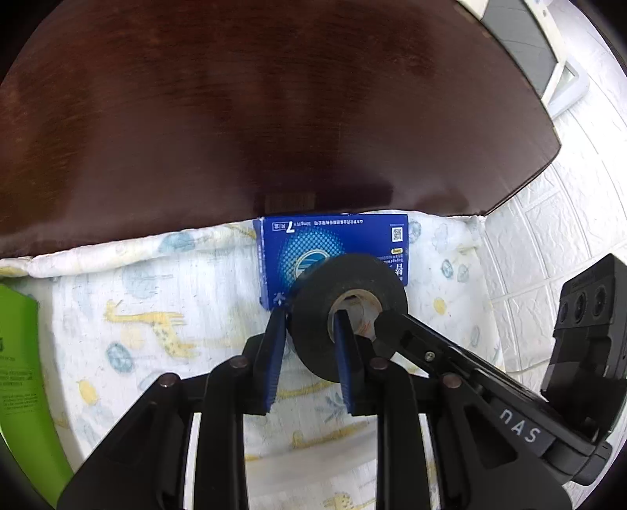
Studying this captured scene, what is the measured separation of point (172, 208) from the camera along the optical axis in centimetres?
10.2

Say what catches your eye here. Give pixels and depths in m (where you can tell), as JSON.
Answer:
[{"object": "green box", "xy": [19, 353]}, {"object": "white sheet", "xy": [164, 297], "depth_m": 0.128}, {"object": "white brick-patterned wall", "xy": [556, 219]}, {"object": "dark brown wooden board", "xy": [274, 98], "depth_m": 0.067}]

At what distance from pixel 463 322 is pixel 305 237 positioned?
0.186 meters

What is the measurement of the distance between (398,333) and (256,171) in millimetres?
109

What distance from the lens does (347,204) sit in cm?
15.2

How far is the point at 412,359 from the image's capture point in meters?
0.111

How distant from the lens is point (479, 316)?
8.49 inches

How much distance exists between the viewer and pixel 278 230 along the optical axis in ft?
0.435

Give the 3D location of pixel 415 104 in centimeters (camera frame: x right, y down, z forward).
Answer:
(4.4, -6.6, 8.2)

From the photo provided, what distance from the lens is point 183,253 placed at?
0.125 metres

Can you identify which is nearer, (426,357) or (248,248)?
(426,357)

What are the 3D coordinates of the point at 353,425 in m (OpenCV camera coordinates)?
(0.027, 0.117, 0.137)

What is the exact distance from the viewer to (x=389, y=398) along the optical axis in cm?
6.0

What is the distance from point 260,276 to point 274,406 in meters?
0.083

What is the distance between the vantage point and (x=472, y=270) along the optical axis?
235 mm

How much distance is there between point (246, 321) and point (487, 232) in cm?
34.1

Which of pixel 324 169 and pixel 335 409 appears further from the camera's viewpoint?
pixel 335 409

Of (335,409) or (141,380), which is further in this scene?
(335,409)
